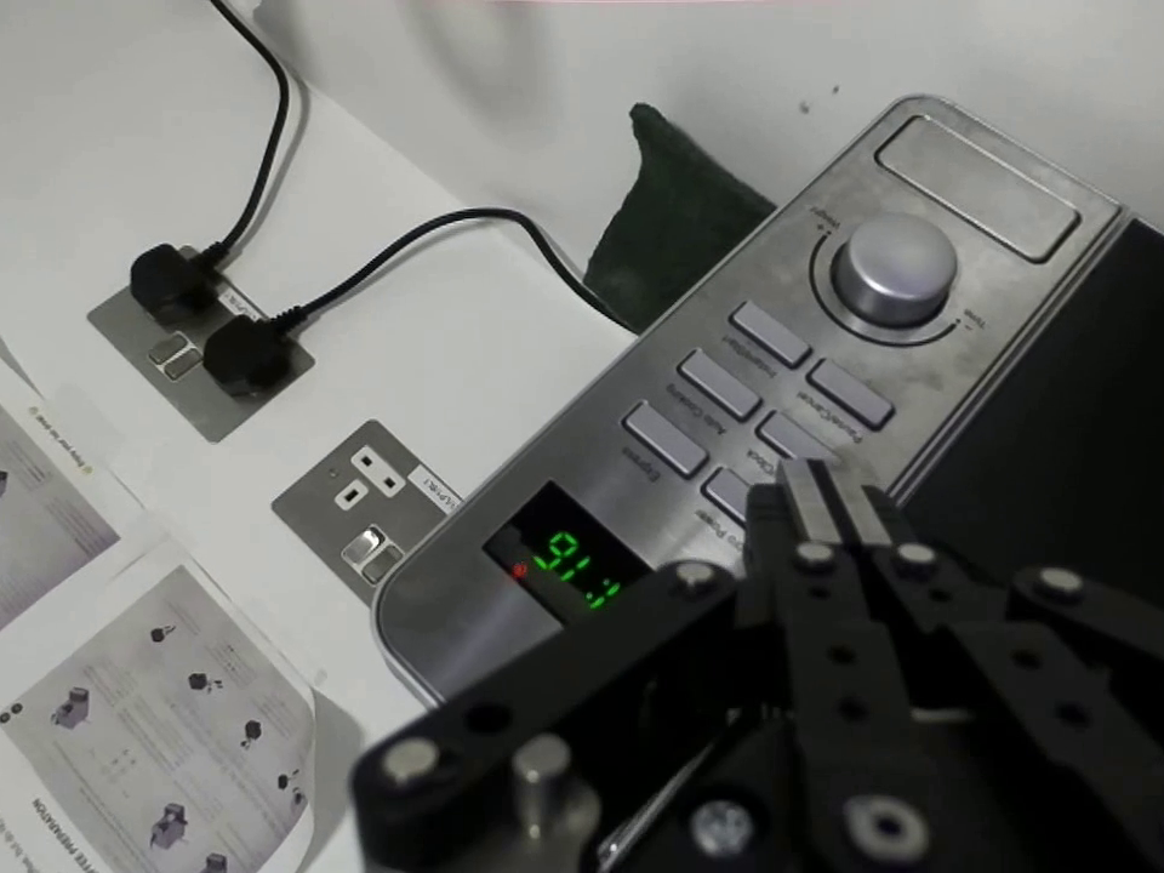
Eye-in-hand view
(1) Compute the depth of the lit green display in camera coordinates. No need to be exact. Answer in a sentence.
Solution: The depth of the lit green display is 0.20 metres.
(2) Is the round knob more than 0.01 metres wide, edge to edge?
Solution: Yep
